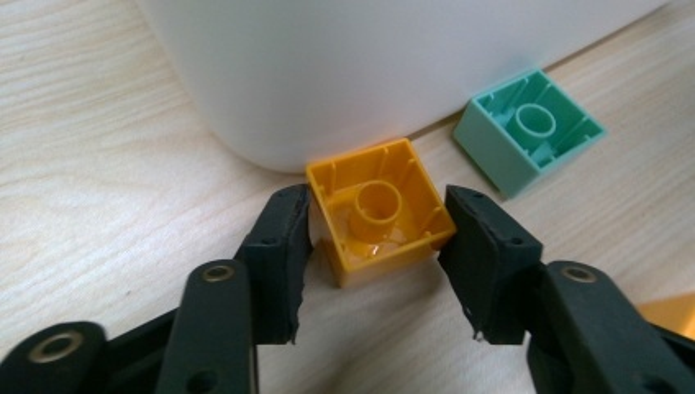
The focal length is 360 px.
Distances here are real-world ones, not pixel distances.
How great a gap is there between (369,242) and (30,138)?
0.407 ft

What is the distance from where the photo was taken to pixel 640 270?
116 mm

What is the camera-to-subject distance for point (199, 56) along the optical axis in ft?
0.266

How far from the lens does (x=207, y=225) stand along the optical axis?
113 mm

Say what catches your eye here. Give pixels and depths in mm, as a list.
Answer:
- mint-green plastic brick (530, 127): 120 mm
- yellow plastic brick (377, 210): 98 mm

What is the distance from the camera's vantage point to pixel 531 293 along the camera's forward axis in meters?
0.068

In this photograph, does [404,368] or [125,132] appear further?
[125,132]

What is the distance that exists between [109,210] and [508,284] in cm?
11.7

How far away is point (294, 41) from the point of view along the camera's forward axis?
0.230 feet

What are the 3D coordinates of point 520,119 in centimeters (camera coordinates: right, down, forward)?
(5.8, -2.6, 11.8)

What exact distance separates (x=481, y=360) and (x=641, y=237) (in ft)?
0.244

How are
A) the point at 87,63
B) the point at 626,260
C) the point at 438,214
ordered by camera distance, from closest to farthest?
the point at 438,214
the point at 626,260
the point at 87,63

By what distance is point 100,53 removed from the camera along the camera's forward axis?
0.143 meters

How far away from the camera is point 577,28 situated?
0.398ft

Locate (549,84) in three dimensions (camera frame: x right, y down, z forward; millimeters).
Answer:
(68, -38, 119)

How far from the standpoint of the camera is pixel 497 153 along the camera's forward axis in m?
0.112

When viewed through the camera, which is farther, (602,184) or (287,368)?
(602,184)

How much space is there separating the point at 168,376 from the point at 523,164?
0.103m
